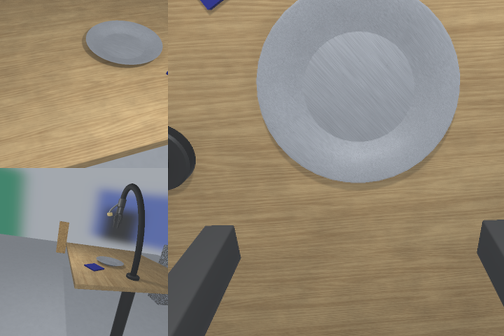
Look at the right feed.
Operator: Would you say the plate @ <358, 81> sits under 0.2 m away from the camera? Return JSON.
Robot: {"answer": false}
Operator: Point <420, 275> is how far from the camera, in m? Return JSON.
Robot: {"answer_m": 0.523}
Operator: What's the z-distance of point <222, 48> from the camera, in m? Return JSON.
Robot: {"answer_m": 0.372}
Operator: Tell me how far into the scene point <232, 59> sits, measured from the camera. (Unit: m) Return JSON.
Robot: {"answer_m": 0.377}
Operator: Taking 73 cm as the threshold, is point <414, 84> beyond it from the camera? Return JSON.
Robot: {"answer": false}
